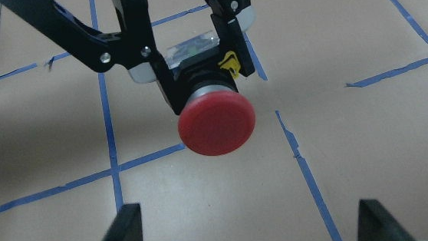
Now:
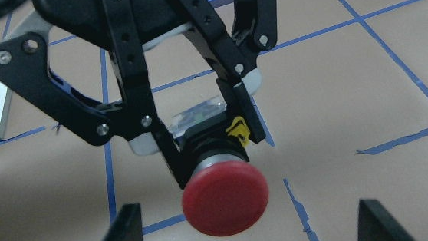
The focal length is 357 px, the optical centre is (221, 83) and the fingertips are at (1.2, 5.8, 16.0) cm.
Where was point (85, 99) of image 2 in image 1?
[87, 28]
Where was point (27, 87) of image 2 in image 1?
[34, 14]
